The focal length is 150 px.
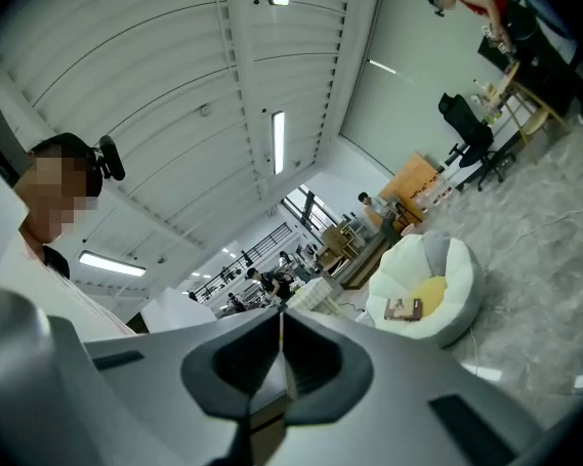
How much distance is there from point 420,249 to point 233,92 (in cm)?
202.7

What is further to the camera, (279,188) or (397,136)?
(279,188)

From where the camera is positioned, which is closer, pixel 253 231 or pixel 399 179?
pixel 399 179

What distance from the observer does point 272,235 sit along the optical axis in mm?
4509

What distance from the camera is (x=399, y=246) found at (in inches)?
38.73

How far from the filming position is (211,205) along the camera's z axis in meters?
2.127

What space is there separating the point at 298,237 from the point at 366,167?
2.633 meters

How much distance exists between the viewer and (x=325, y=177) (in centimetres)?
351.4

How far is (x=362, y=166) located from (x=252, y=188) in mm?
2008

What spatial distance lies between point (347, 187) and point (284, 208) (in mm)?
1929

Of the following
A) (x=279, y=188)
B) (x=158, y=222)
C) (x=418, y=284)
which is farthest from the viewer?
(x=279, y=188)

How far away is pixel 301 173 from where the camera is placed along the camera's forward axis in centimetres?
331.5

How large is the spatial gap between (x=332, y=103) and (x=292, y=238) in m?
3.384

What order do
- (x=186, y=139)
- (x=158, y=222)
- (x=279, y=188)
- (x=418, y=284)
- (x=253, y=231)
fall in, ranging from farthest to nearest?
(x=253, y=231)
(x=279, y=188)
(x=158, y=222)
(x=186, y=139)
(x=418, y=284)

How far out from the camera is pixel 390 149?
2.072 metres

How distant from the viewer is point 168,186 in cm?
138.5

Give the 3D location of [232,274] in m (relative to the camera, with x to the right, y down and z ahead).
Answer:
(-1.739, 1.243, 4.287)

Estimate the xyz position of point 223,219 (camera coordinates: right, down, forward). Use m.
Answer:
(-1.207, -0.240, 2.619)

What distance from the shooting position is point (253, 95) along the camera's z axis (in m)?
1.235

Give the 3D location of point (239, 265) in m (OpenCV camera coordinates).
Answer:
(-1.529, 0.968, 4.351)

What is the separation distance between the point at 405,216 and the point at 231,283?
4448 millimetres

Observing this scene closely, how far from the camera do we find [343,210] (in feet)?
12.035
